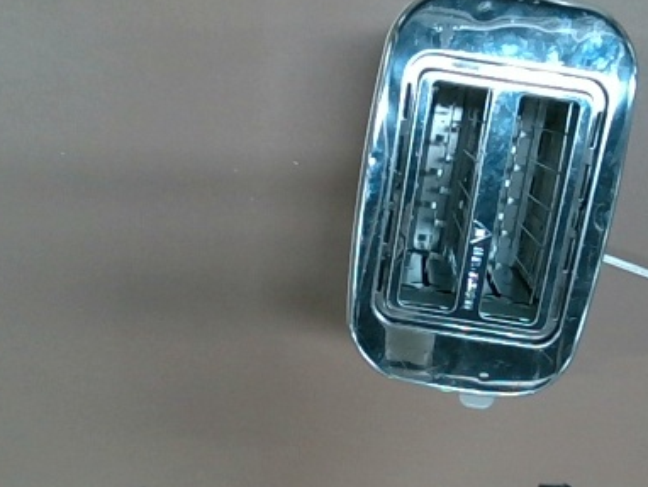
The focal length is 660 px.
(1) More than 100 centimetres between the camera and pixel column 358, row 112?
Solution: no
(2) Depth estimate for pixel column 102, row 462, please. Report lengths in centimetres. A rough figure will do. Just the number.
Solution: 67
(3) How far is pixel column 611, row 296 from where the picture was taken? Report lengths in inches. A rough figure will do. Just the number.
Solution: 22
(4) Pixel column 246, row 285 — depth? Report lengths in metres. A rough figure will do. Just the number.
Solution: 0.61
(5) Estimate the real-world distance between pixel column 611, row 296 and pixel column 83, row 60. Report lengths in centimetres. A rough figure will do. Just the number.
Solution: 51
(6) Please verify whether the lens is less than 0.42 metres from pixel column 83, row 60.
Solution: no
